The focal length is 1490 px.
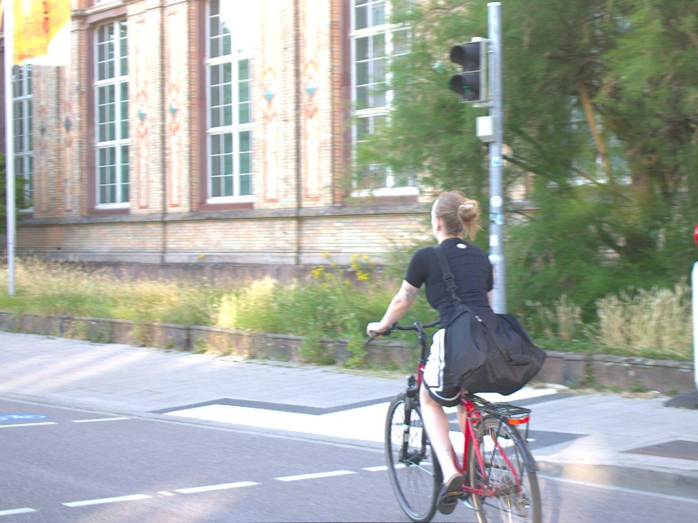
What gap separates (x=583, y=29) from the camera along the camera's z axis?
16.0 meters

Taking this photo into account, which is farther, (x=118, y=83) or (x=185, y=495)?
(x=118, y=83)

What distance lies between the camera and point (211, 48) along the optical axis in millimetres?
30170

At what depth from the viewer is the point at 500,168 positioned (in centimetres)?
1588

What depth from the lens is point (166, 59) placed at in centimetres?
3116

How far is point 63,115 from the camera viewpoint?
35.2 m

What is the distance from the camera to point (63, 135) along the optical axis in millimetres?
35317

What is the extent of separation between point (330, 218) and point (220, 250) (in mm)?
3851

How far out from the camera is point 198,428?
12622 mm

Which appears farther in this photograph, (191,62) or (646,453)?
(191,62)

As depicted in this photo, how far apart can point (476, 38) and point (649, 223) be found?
8.22 ft

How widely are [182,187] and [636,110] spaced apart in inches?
718

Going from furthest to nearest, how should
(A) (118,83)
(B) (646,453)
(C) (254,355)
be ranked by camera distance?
1. (A) (118,83)
2. (C) (254,355)
3. (B) (646,453)

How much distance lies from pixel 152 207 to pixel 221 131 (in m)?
2.78

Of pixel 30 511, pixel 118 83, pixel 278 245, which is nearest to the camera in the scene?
pixel 30 511

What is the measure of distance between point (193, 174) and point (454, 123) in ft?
51.3

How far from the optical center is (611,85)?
16572 millimetres

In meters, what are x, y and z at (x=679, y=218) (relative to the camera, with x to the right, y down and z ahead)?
(3.15, -0.41, 14.21)

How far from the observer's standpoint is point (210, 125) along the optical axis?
30.2m

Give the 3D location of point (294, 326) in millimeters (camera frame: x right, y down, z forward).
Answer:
(-629, 747, 17349)

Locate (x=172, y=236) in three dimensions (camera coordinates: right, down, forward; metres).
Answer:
(-3.67, -0.51, 30.99)

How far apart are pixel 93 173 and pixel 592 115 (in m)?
19.8

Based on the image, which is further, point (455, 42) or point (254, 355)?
point (254, 355)
